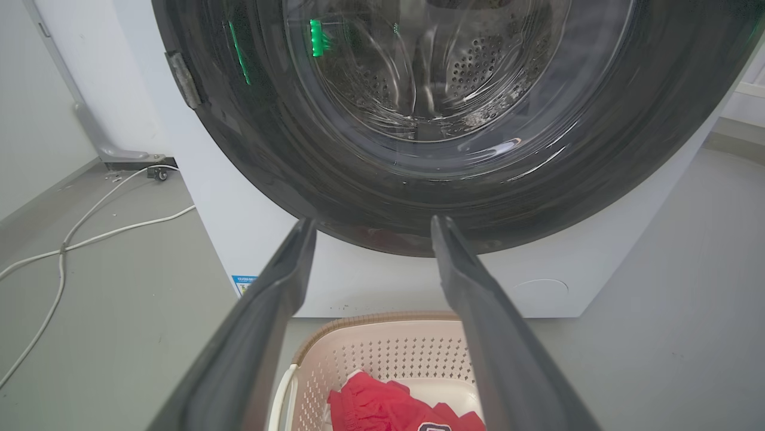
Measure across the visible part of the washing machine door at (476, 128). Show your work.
Physical size ≈ 46.2 cm
Opposite edges: (207, 128), (697, 128)
Size in pixels = 697 - 207 = 490 px
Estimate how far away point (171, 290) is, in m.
0.616
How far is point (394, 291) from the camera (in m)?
0.471
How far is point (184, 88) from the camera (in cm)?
25.1
